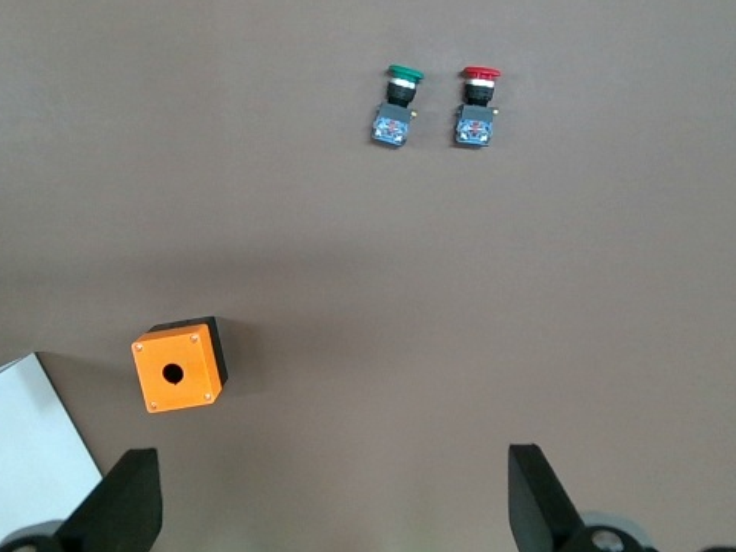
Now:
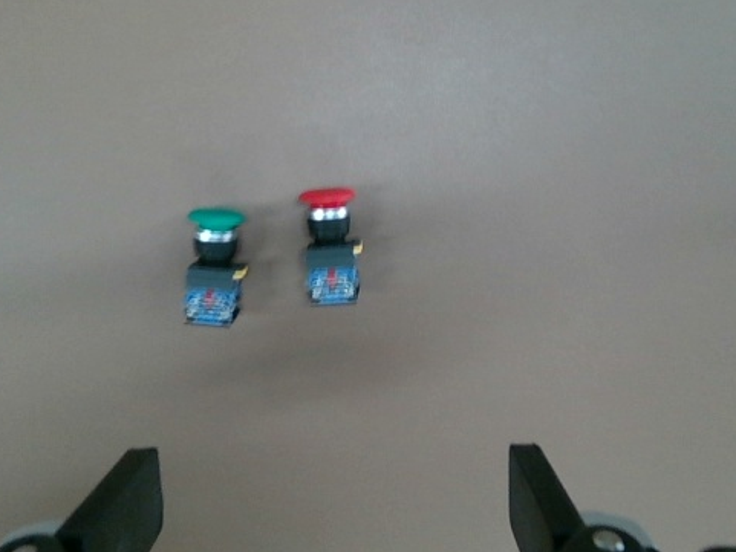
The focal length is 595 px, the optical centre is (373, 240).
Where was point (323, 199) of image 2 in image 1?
[480, 72]
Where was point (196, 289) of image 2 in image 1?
[384, 118]
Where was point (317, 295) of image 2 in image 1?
[463, 136]
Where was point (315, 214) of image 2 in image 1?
[473, 81]
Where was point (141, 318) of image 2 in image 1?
[335, 135]
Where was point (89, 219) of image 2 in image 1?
[316, 60]
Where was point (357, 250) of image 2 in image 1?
[495, 112]
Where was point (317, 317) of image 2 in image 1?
[453, 158]
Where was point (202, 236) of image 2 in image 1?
[395, 81]
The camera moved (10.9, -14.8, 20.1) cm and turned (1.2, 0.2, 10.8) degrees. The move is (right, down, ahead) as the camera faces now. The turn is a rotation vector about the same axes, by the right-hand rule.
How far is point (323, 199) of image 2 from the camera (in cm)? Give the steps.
Same point in image 1: (480, 72)
Lens distortion: small
Corrected for the turn = (480, 72) rotated by (-1.2, -0.2, -10.8) degrees = (445, 69)
Disparity in y = 69 - 199 = -130 px
Pixels from centre = 69 - 240 = -171 px
Depth = (focal length · move down - pixels from centre · move ahead) / disparity = (595 · (-14.8) - (-171) · 20.1) / (-130) = (-8806 - (-3437.1)) / (-130) = -5368.9 / (-130) = 41.3 cm
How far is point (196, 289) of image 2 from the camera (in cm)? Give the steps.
Same point in image 1: (384, 118)
Lens distortion: small
Corrected for the turn = (384, 118) rotated by (-1.2, -0.2, -10.8) degrees = (360, 131)
Disparity in x = 360 - 196 = 164 px
Pixels from centre = 360 - 373 = -13 px
Depth = (focal length · move right - pixels from centre · move ahead) / disparity = (595 · 10.9 - (-13) · 20.1) / 164 = (6485.5 - (-261.3)) / 164 = 6746.8 / 164 = 41.1 cm
